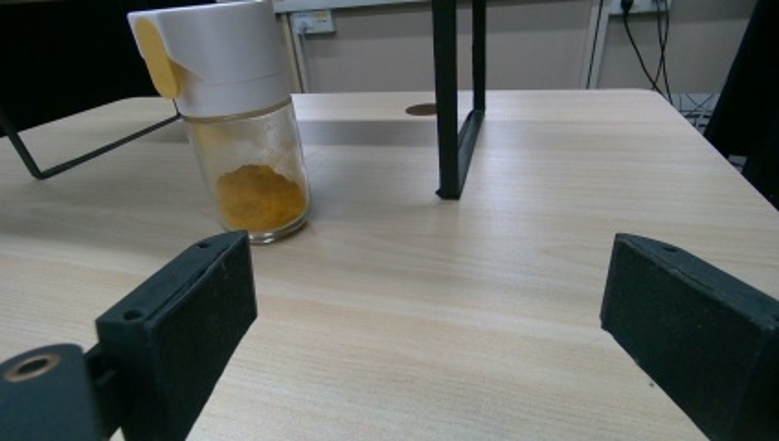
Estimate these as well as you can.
width of the small jar at (247,144) in scene - 69 millimeters
measured depth of the spice jar at (210,45) - 231 millimeters
